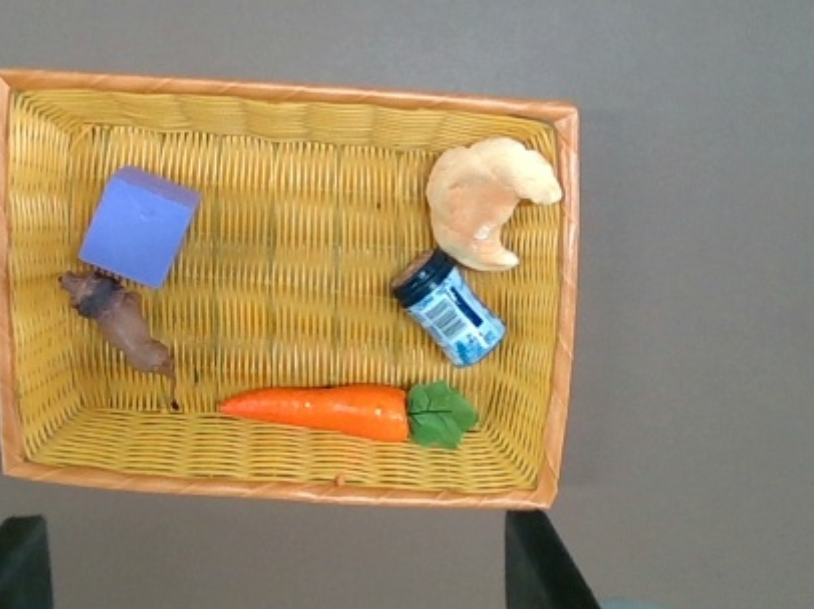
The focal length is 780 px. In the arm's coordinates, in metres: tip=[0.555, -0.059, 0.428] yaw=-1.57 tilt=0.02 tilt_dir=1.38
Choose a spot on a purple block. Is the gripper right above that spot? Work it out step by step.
Purple block: pixel (141, 219)
Going straight down, the gripper lands at: (322, 257)
Error right in the picture ≈ -0.119 m
Error up in the picture ≈ 0.035 m
Picture right, in the arm's axes = (cos(yaw), sin(yaw)) = (cos(-1.57), sin(-1.57)) = (0.001, -1.000)
Picture up, in the arm's axes = (-sin(yaw), cos(yaw)) = (1.000, 0.001)
Move = error right * picture right + error up * picture up = -0.119 * (0.001, -1.000) + 0.035 * (1.000, 0.001) = (0.035, 0.119) m
New position = tip + move = (0.555, -0.059) + (0.035, 0.119) = (0.590, 0.060) m
Distance to move = sqrt(0.035^2 + 0.119^2) = 0.124 m
Lined up (within 0.02 m)? 0.124 >= 0.02, so no
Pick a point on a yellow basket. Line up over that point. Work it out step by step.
Yellow basket: pixel (311, 177)
Going straight down, the gripper lands at: (322, 257)
Error right in the picture ≈ -0.007 m
Error up in the picture ≈ 0.060 m
Picture right, in the arm's axes = (cos(yaw), sin(yaw)) = (cos(-1.57), sin(-1.57)) = (0.001, -1.000)
Picture up, in the arm's axes = (-sin(yaw), cos(yaw)) = (1.000, 0.001)
Move = error right * picture right + error up * picture up = -0.007 * (0.001, -1.000) + 0.060 * (1.000, 0.001) = (0.060, 0.007) m
New position = tip + move = (0.555, -0.059) + (0.060, 0.007) = (0.615, -0.052) m
Distance to move = sqrt(0.060^2 + 0.007^2) = 0.060 m
Lined up before the move (within 0.02 m)? 0.060 >= 0.02, so no
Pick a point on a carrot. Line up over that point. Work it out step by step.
Carrot: pixel (355, 409)
Going straight down, the gripper lands at: (322, 257)
Error right in the picture ≈ 0.024 m
Error up in the picture ≈ -0.110 m
Picture right, in the arm's axes = (cos(yaw), sin(yaw)) = (cos(-1.57), sin(-1.57)) = (0.001, -1.000)
Picture up, in the arm's axes = (-sin(yaw), cos(yaw)) = (1.000, 0.001)
Move = error right * picture right + error up * picture up = 0.024 * (0.001, -1.000) + (-0.110) * (1.000, 0.001) = (-0.110, -0.024) m
New position = tip + move = (0.555, -0.059) + (-0.110, -0.024) = (0.445, -0.083) m
Distance to move = sqrt((-0.110)^2 + (-0.024)^2) = 0.113 m
Lined up before the move (within 0.02 m)? 0.113 >= 0.02, so no
